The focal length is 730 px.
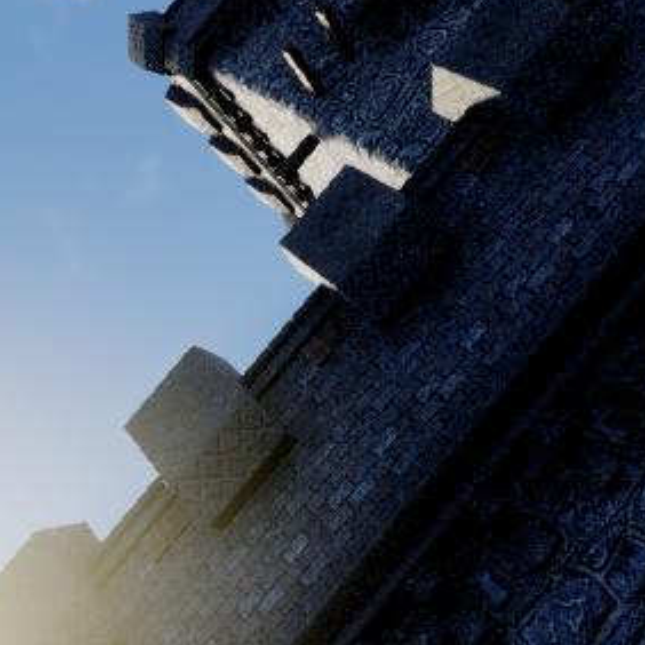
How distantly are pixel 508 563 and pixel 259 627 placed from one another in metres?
2.68

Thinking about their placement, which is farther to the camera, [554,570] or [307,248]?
[307,248]

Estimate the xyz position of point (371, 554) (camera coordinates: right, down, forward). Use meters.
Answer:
(0.50, 2.36, 7.48)

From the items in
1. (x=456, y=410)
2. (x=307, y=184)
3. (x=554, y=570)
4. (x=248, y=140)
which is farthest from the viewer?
(x=307, y=184)

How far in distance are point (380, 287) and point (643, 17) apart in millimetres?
4520

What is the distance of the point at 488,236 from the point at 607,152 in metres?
1.58

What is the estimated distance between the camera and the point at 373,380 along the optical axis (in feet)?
27.4

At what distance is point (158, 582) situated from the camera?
8.53 metres

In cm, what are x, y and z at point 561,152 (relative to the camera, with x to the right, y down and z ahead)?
(275, -197, 849)

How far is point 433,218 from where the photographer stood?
843 cm

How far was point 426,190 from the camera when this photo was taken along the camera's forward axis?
29.6ft

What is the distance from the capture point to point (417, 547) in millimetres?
7415

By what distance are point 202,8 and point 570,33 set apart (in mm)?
15535

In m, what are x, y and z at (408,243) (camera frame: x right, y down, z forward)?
(0.98, -0.91, 8.43)

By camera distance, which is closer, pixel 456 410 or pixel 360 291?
pixel 456 410

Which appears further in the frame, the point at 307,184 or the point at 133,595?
the point at 307,184

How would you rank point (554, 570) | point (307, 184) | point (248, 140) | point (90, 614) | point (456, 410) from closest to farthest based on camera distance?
point (554, 570)
point (456, 410)
point (90, 614)
point (248, 140)
point (307, 184)

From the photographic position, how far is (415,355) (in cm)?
824

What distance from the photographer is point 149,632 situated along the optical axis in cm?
830

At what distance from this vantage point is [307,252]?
29.2ft

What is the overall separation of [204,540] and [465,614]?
305cm

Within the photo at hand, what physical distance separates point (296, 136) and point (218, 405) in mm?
13260

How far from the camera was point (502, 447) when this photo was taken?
7.45 meters
